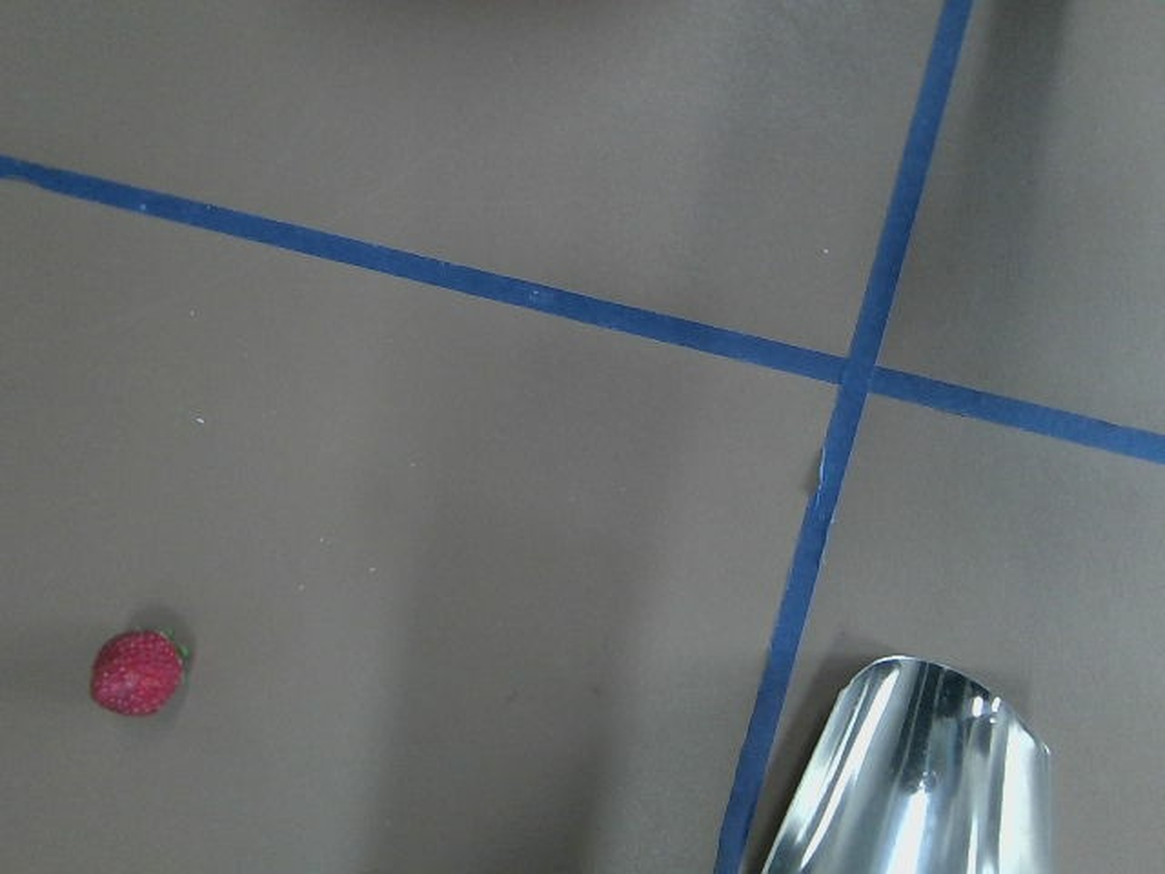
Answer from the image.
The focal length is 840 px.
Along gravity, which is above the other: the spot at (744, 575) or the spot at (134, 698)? spot at (134, 698)
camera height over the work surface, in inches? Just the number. 12.3
